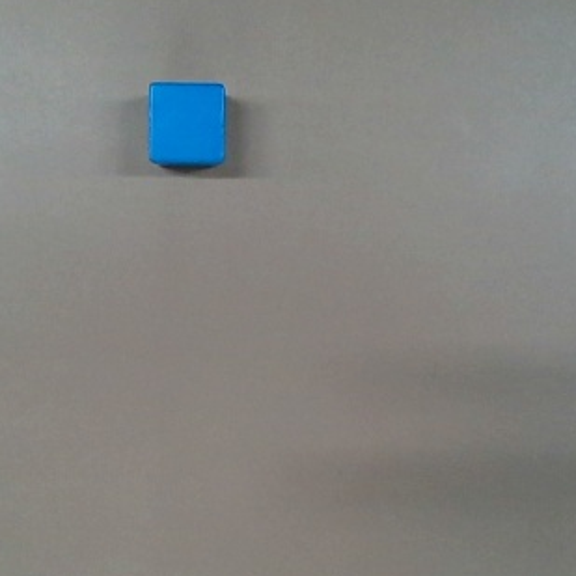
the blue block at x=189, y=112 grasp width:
5 cm.
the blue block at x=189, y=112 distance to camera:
46 cm.
